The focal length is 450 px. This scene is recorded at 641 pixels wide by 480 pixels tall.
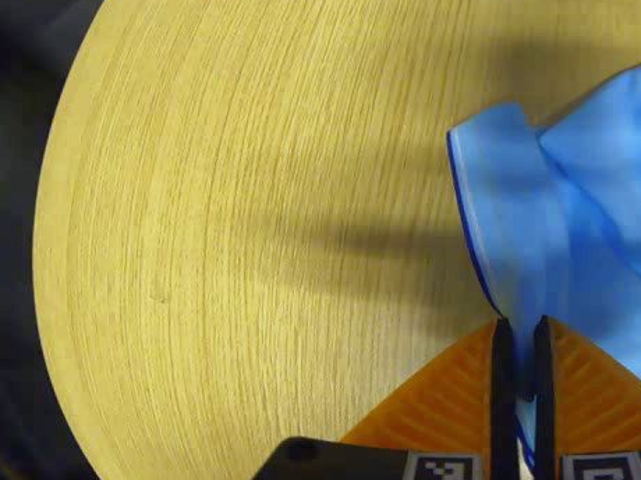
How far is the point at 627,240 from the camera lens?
5.88 inches

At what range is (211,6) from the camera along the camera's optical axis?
26.3cm

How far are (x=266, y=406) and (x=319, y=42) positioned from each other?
22.2 centimetres

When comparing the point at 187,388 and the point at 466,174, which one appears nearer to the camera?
the point at 466,174

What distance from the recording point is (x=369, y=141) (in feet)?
0.68

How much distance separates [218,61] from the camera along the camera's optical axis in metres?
0.25

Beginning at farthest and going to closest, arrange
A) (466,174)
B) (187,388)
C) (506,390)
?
(187,388)
(466,174)
(506,390)

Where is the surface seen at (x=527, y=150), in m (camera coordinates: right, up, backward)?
(0.083, 0.041, -0.163)

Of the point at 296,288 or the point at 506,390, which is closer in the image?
the point at 506,390

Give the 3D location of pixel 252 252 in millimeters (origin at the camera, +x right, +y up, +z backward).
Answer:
(-36, -8, -233)

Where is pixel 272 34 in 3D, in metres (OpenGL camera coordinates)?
(-0.038, 0.129, -0.237)

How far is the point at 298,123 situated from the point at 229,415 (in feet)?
0.62

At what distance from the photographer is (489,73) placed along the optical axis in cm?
18.2

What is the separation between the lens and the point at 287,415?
0.23 metres

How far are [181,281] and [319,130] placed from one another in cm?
12.8

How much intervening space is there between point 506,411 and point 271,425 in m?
0.17

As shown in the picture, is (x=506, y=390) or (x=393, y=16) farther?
(x=393, y=16)

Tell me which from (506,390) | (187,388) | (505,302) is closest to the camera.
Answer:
(506,390)

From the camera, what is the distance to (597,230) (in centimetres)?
15.6

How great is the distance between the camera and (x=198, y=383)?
0.831ft

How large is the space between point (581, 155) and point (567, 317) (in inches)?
3.10

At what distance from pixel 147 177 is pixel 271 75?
0.11 metres

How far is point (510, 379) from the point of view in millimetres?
109
